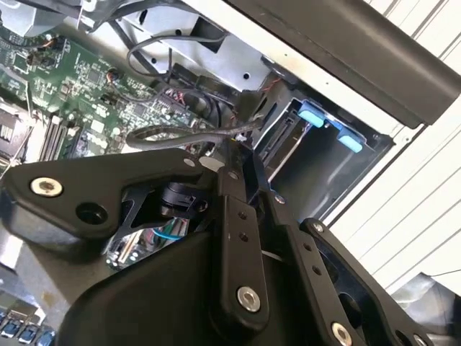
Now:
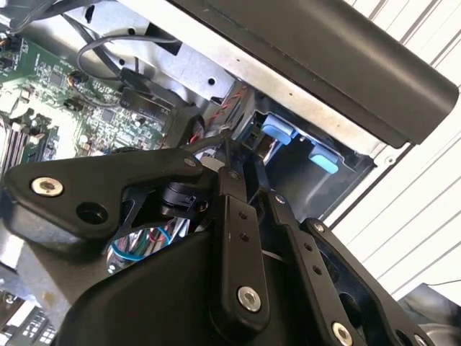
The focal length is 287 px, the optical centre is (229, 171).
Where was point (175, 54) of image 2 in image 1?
[215, 52]
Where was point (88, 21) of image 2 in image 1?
[141, 24]
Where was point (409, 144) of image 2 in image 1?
[423, 125]
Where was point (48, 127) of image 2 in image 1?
[83, 120]
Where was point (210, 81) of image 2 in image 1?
[245, 75]
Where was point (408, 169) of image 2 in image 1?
[413, 159]
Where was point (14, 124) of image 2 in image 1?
[54, 117]
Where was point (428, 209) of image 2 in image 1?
[431, 197]
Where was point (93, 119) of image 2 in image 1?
[125, 113]
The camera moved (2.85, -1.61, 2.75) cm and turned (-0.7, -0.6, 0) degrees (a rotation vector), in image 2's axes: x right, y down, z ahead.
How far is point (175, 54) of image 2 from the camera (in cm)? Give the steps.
Same point in image 1: (215, 52)
Lens distortion: small
Without the rotation = (215, 52) rotated by (0.7, 0.6, 0) degrees = (218, 48)
Disparity in x = 218 − 175 = 43 px
Pixels from centre = 218 − 229 = -11 px
Depth = (focal length × move right − pixels from centre × move ahead) / disparity = (287 × 2.85 − (-11) × 2.75) / 43 = (817.95 − (-30.25)) / 43 = 848.2 / 43 = 19.7 cm
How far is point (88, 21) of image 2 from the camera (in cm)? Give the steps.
Same point in image 1: (141, 24)
Lens distortion: small
Without the rotation = (141, 24) rotated by (0.7, 0.6, 0) degrees = (144, 20)
Disparity in x = 144 − 88 = 56 px
Pixels from centre = 144 − 229 = -85 px
Depth = (focal length × move right − pixels from centre × move ahead) / disparity = (287 × 2.85 − (-85) × 2.75) / 56 = (817.95 − (-233.75)) / 56 = 1051.7 / 56 = 18.8 cm
